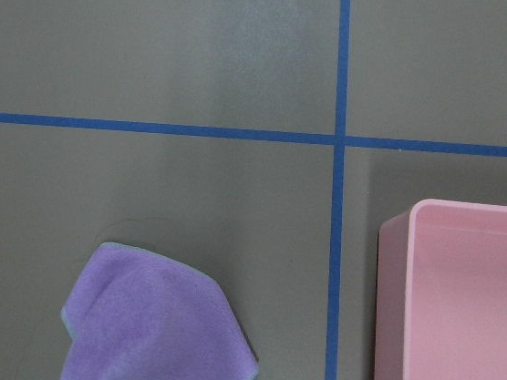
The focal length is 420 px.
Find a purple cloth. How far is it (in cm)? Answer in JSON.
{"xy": [145, 316], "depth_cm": 34.2}
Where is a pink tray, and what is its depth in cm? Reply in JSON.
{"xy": [440, 330], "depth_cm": 36.4}
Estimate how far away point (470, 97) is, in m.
0.405
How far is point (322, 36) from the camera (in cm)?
42.7
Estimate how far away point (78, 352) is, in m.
0.332
